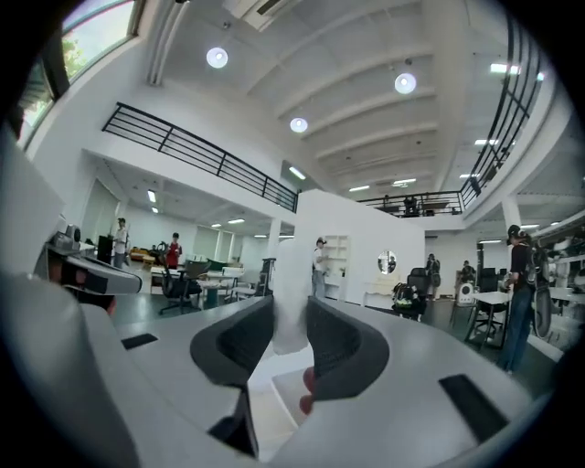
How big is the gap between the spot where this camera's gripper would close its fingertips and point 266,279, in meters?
3.395

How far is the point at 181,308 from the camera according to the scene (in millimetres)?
1551

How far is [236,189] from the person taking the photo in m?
3.195

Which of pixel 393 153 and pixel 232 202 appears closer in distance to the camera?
pixel 232 202

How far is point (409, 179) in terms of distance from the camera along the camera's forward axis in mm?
5186

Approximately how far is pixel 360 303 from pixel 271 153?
5.123 meters

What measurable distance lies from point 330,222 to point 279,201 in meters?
1.925

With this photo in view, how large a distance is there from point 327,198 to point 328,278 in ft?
7.682

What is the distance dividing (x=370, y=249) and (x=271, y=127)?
4.911m

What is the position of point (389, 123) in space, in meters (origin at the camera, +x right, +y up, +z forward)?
(3.321, 3.744, 3.476)

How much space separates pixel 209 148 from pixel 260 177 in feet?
5.438

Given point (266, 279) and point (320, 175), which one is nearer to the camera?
point (266, 279)

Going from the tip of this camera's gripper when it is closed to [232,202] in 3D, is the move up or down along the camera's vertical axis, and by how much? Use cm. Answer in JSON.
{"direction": "up", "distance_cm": 77.2}

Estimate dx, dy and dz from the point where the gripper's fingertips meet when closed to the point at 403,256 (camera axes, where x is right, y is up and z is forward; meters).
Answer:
(2.519, -0.504, 2.555)

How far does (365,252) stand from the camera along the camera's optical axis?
3.191 m

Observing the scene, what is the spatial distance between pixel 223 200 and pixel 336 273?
11.086ft

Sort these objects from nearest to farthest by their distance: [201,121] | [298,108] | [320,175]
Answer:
[201,121] < [298,108] < [320,175]

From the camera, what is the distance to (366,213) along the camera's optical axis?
3.355 metres

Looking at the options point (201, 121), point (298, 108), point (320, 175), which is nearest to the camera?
point (201, 121)

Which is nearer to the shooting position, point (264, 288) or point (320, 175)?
point (264, 288)

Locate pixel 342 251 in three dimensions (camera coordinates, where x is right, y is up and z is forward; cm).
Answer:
(127.3, -51.7, 349.4)

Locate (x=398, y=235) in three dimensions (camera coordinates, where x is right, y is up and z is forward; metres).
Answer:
(2.456, -0.077, 2.813)

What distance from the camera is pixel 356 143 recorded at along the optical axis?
454.7 cm

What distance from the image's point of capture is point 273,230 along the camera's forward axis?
164.19 inches

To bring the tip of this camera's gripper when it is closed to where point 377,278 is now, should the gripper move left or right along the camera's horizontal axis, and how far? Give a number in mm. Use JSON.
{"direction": "right", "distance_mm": 1977}

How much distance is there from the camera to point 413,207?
3.794 m

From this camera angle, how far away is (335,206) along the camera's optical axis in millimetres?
3931
